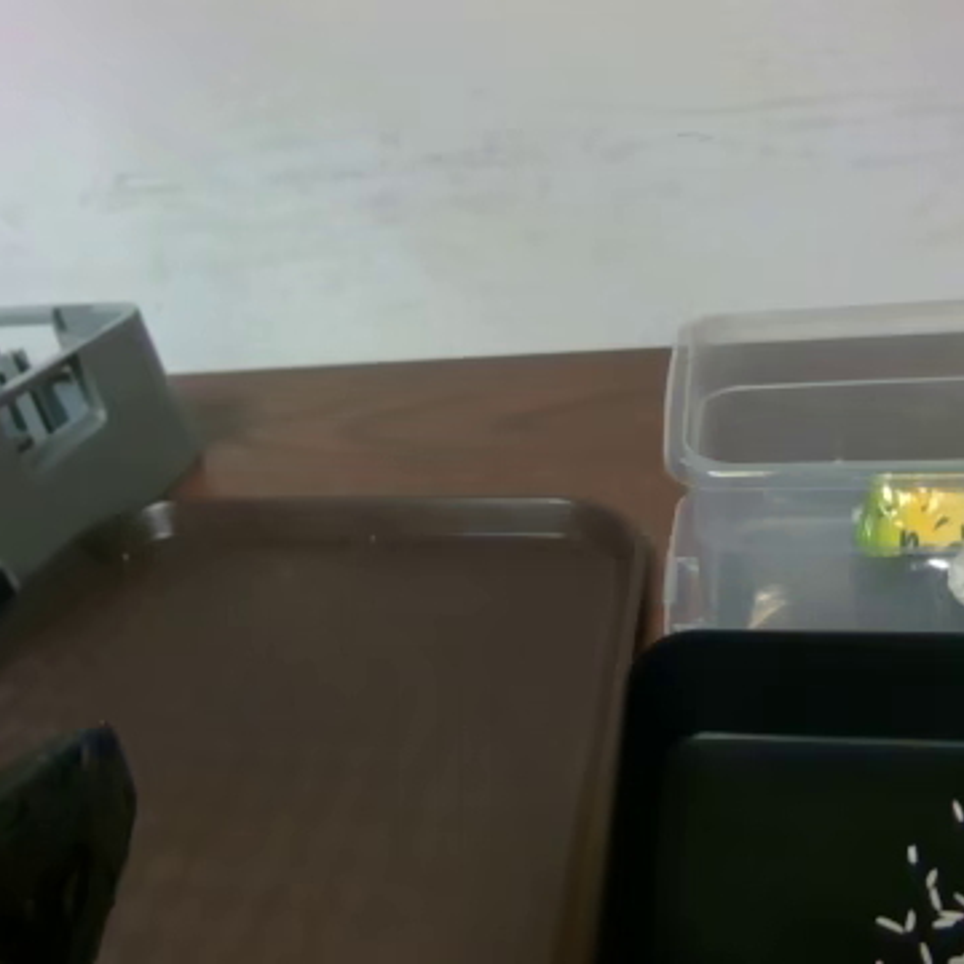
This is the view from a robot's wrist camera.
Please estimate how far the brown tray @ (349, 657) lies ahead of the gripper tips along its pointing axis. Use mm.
Approx. 231 mm.
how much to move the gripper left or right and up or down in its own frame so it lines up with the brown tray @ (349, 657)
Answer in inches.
Shift 3.3 in left and 5.9 in down.
